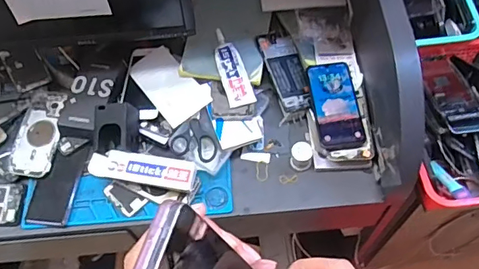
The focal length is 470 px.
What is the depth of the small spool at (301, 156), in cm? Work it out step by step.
Edge pixels: (301, 141), (301, 171)
Real span ≈ 5.1 cm
Span in the image = 171 - 141 = 30 px
Distance = focal length · real span / span in the image = 470 · 5.1 / 30 = 79.9 cm
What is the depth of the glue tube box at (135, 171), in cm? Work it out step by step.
Edge pixels: (89, 160), (195, 177)
Real span ≈ 17.5 cm
Span in the image = √((195 - 89)² + (177 - 160)²) = 107 px
Distance = focal length · real span / span in the image = 470 · 17.5 / 107 = 76.9 cm
